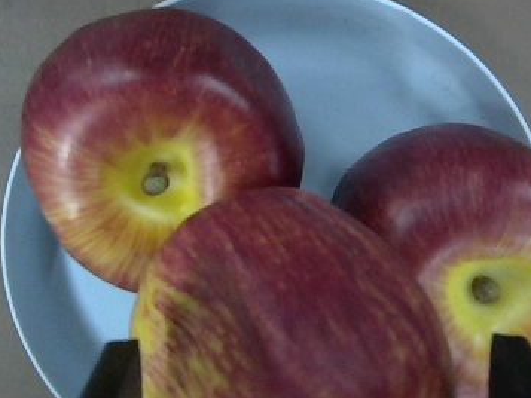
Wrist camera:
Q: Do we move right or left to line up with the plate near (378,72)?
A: With respect to the fingers, the plate near (378,72) is located on the right.
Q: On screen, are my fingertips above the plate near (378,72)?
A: No.
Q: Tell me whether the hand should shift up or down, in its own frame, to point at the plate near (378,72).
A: In the tool frame, the vertical direction toward the plate near (378,72) is up.
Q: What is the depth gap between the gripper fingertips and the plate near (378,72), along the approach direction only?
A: The along-axis distance from the fingertips to the plate near (378,72) works out to 7.5 cm.
